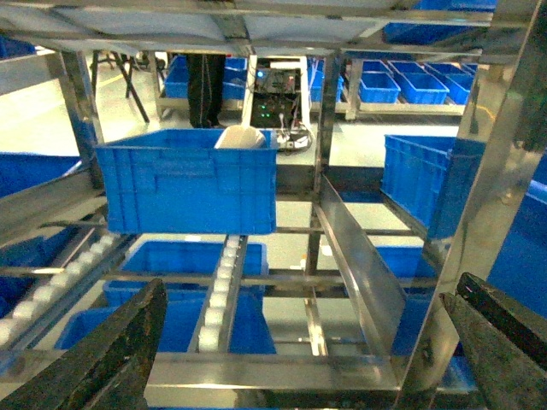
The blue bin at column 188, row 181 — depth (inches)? 24 inches
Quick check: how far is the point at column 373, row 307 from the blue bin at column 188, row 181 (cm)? 37 centimetres
